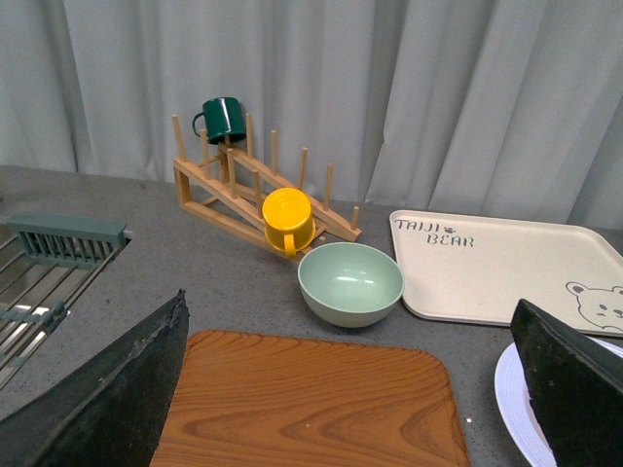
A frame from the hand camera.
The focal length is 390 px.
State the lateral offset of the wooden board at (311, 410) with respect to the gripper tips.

left 0.009 m

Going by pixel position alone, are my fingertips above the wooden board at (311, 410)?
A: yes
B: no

A

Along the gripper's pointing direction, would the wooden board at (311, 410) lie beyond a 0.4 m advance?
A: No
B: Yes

A

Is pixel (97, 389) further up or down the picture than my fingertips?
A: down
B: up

A

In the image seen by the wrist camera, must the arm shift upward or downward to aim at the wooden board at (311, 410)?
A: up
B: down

B

